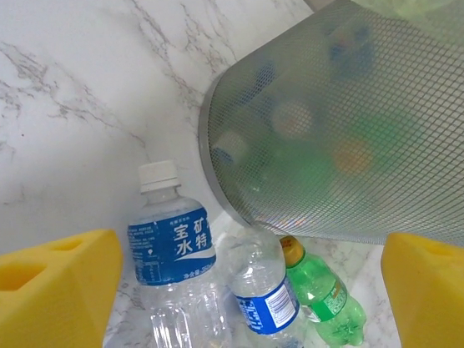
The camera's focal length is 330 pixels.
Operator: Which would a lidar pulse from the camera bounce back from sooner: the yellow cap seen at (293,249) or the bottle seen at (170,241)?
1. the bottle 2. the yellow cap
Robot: 1
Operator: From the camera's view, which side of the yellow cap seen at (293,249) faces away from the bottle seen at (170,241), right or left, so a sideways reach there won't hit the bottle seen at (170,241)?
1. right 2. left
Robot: 1
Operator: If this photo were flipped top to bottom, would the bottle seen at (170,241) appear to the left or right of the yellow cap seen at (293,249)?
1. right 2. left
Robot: 2
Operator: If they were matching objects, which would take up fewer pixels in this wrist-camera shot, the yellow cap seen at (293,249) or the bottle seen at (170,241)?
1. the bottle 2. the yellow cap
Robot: 2
